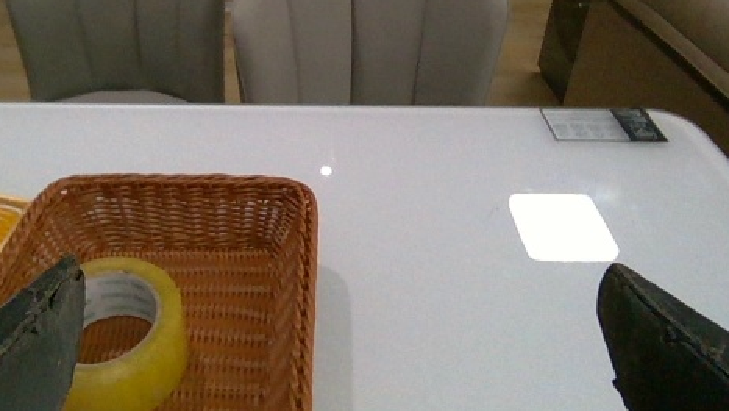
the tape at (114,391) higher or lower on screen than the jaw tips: lower
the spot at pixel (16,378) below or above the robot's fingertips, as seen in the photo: below
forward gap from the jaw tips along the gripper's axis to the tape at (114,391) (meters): 0.186
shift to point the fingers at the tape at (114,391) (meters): left 0.121 / down 0.268
